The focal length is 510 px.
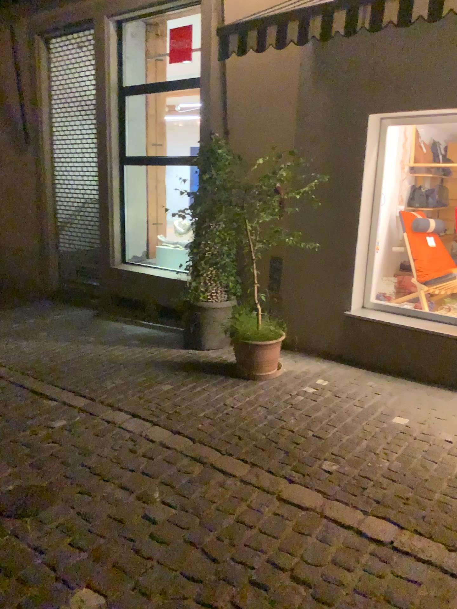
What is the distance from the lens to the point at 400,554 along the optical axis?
2.32 m

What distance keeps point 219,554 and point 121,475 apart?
33.7 inches

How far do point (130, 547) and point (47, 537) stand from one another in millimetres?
400

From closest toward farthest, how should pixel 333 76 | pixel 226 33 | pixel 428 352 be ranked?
pixel 226 33
pixel 428 352
pixel 333 76

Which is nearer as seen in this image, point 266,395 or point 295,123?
point 266,395

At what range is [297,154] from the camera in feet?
15.7

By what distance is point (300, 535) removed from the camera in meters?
2.46

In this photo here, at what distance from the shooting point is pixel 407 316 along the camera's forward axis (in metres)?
4.52

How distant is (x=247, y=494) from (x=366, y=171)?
2975 millimetres

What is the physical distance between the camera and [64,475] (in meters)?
2.93

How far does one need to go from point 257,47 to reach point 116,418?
2825 millimetres

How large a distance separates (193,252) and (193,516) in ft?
8.06

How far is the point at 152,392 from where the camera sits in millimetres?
4148

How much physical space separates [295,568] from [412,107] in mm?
3530

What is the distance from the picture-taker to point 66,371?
4.63 m

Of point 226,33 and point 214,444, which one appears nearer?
point 214,444

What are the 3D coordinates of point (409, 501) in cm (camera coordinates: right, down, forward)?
(97, 109, 269)

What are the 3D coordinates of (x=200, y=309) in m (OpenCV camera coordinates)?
(-0.26, 0.11, 4.78)

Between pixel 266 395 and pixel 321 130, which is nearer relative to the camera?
pixel 266 395

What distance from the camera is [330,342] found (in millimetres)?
4875

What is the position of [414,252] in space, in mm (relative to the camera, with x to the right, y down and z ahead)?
(1758, -430, 4766)

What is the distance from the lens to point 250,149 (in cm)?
490

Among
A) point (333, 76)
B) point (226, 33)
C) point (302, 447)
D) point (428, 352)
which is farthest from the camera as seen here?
point (333, 76)
